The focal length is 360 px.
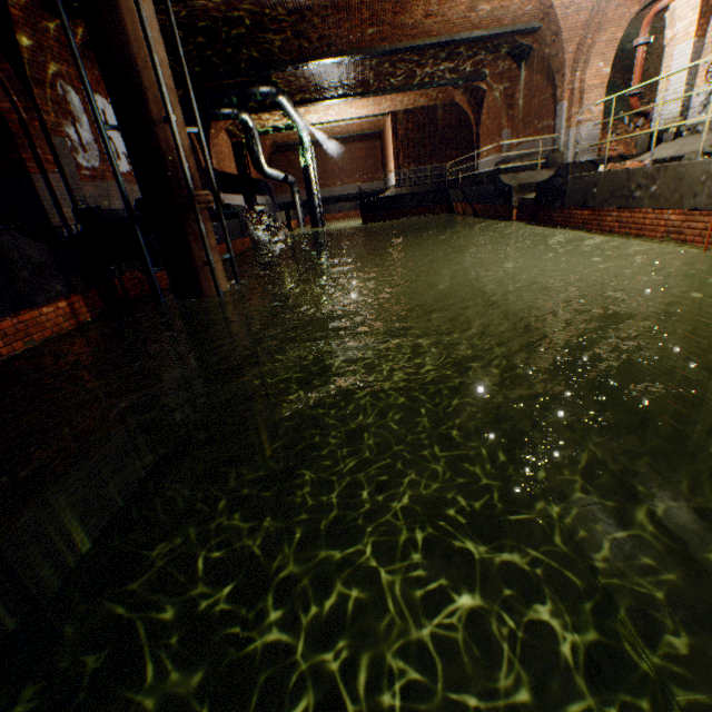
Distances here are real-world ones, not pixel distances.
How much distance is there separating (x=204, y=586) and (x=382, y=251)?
1889 centimetres

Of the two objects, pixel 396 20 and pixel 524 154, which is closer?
pixel 396 20

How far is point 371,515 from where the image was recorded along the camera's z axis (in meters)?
6.50

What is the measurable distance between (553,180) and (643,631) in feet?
30.6

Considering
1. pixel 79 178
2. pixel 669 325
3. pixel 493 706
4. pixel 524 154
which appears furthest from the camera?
pixel 524 154

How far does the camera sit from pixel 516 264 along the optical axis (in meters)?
12.6

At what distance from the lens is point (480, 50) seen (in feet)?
45.0

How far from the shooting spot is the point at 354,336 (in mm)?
15211

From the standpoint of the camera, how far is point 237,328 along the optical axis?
712cm

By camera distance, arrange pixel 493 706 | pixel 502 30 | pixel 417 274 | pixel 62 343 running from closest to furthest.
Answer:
pixel 493 706 → pixel 62 343 → pixel 502 30 → pixel 417 274

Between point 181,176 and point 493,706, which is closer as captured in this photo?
point 493,706

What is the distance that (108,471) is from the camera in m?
5.97

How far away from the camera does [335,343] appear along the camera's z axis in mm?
14930

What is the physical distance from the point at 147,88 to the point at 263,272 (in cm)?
1176

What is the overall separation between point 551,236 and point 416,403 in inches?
230

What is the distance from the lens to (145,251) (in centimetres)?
604

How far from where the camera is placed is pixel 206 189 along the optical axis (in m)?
16.9

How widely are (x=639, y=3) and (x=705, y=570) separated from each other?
1345 cm

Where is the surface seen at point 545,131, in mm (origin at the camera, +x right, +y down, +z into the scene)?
(7205, -8516, 13523)

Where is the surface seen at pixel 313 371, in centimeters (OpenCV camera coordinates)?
(-151, 53, 1253)

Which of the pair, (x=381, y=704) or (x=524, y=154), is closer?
(x=381, y=704)

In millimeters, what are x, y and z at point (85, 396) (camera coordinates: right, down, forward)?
(-4307, 646, 5660)

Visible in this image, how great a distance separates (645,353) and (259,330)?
12.2 m
